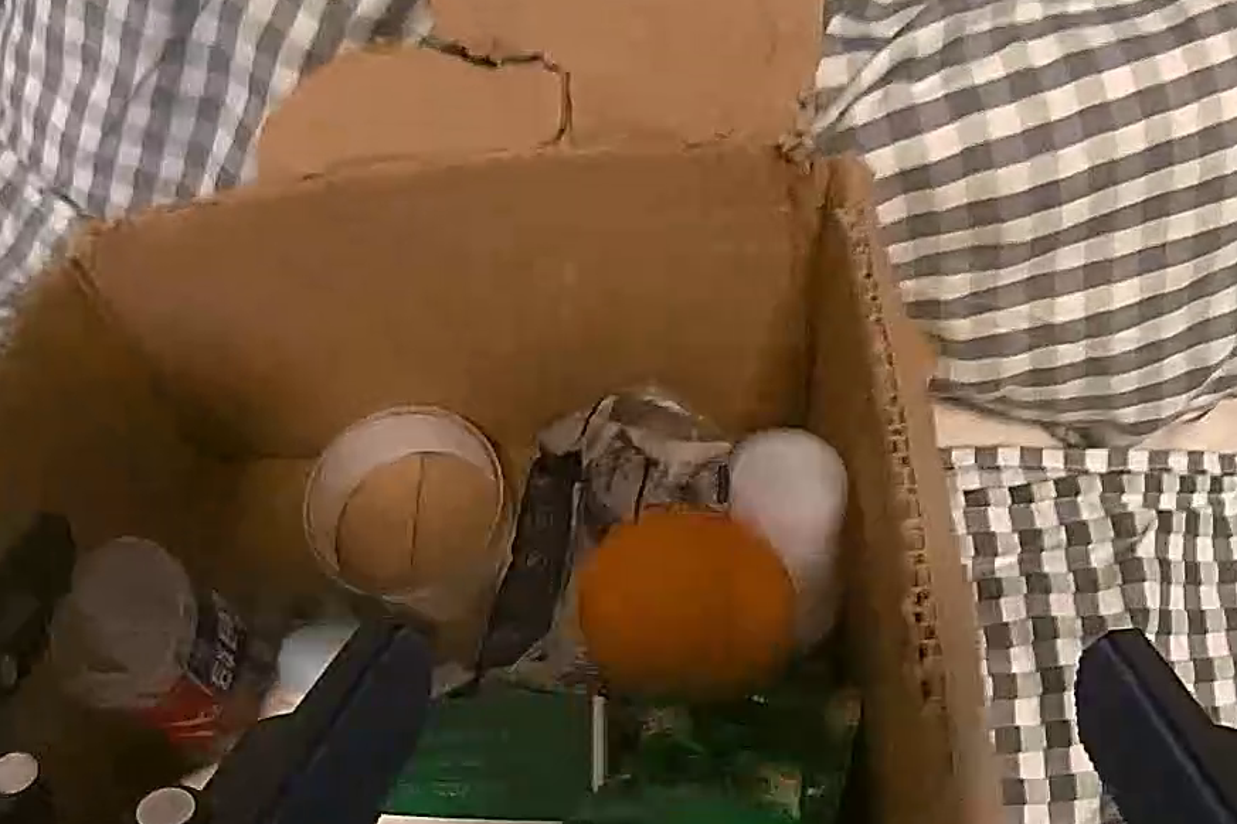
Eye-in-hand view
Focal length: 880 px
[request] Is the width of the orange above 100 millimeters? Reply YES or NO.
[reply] NO.
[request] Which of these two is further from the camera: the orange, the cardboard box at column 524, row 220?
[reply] cardboard box
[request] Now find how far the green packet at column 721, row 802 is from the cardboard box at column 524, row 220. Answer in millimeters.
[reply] 182
